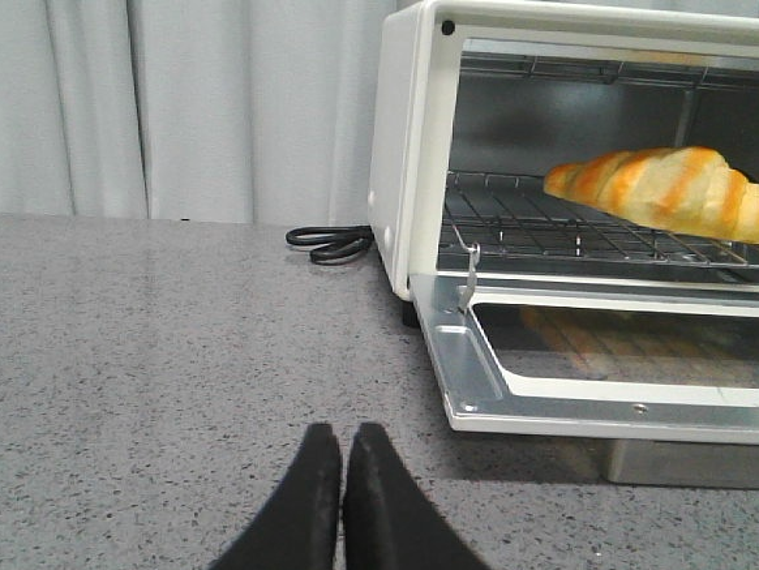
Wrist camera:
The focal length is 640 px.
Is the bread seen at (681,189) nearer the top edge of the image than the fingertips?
yes
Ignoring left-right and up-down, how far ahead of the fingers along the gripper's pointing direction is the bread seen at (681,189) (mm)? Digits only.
291
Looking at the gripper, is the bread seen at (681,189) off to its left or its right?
right
